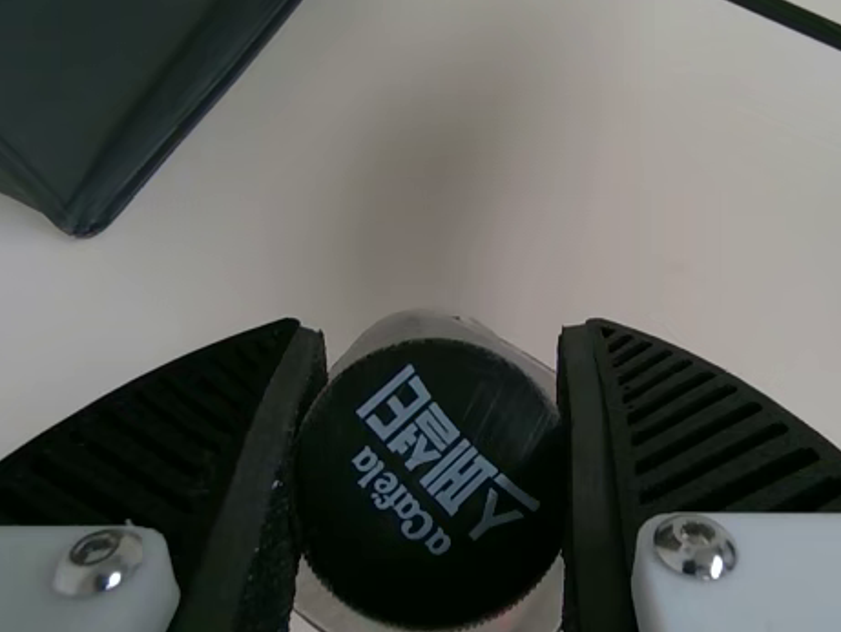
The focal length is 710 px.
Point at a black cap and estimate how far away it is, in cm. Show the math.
Position in the image: (429, 459)
Opposite edges: (430, 340), (430, 629)
Span in the image = 629 − 340 = 289 px
Real span ≈ 3.9 cm
Distance = focal length × real span ÷ span in the image = 710 × 3.9 ÷ 289 = 9.6 cm
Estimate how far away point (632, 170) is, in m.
0.338
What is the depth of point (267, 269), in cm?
30.9
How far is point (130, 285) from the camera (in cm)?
30.3
